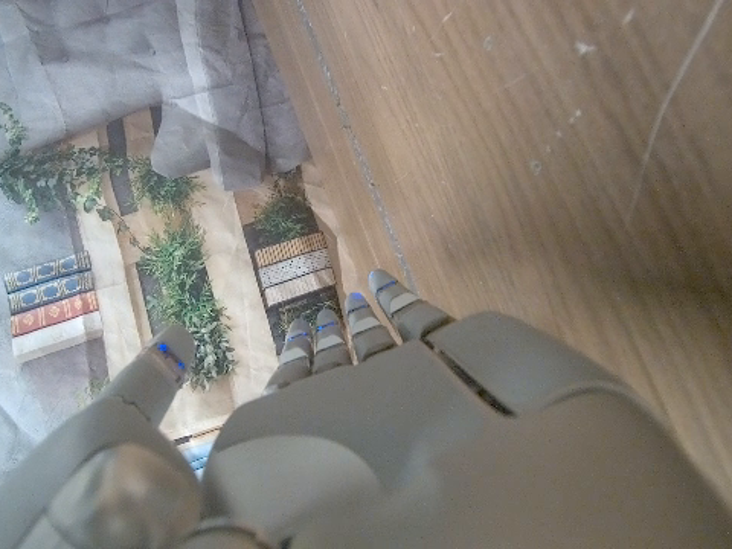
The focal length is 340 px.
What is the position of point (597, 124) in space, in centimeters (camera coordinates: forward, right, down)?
(10.9, 6.4, -3.9)

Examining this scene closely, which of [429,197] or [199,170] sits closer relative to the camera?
[429,197]

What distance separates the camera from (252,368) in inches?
20.31

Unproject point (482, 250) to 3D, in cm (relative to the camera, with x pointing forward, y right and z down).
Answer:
(18.9, 5.9, -1.1)

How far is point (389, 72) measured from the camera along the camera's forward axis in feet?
0.701

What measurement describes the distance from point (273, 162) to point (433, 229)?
1.407ft

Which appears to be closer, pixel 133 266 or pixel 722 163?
pixel 722 163

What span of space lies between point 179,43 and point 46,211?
1.156ft

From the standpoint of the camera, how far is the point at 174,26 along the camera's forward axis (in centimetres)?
58.0

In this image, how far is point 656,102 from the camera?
0.093 meters

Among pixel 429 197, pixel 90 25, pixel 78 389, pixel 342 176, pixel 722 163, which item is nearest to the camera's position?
pixel 722 163

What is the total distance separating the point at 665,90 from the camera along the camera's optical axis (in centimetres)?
9.1

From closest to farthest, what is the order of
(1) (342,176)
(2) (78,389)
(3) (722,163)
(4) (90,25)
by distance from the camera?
1. (3) (722,163)
2. (1) (342,176)
3. (2) (78,389)
4. (4) (90,25)

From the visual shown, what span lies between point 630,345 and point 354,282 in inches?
18.26

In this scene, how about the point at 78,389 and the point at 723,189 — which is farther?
the point at 78,389

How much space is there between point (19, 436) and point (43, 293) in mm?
203

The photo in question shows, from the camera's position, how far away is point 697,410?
0.113 m

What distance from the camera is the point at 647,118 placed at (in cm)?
9.6

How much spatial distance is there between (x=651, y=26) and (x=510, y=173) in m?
0.062

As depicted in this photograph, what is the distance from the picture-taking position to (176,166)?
0.534 meters

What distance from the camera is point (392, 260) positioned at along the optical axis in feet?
1.150

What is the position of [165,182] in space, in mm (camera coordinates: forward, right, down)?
(523, -331, -140)

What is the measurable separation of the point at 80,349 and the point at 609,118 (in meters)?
0.649
